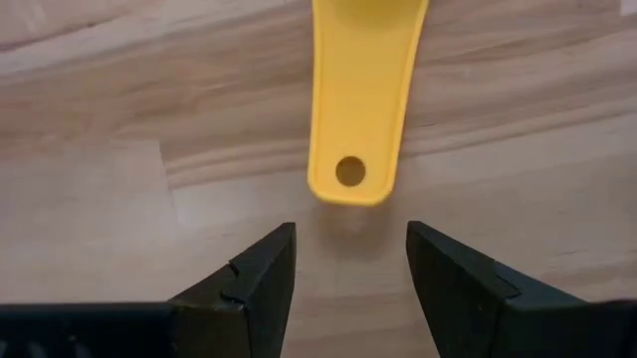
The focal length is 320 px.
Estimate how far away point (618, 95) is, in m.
0.106
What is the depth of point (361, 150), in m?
0.115
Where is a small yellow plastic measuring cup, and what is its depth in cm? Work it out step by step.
Location: (368, 30)
Endpoints: (313, 100), (406, 103)
Size in pixels = sqrt((406 - 313)^2 + (103 - 100)^2) = 93 px
True size: about 3.2 cm
Depth = focal length * true size / size in pixels = 320 * 3.2 / 93 = 11.0 cm
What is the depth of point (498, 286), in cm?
6.2
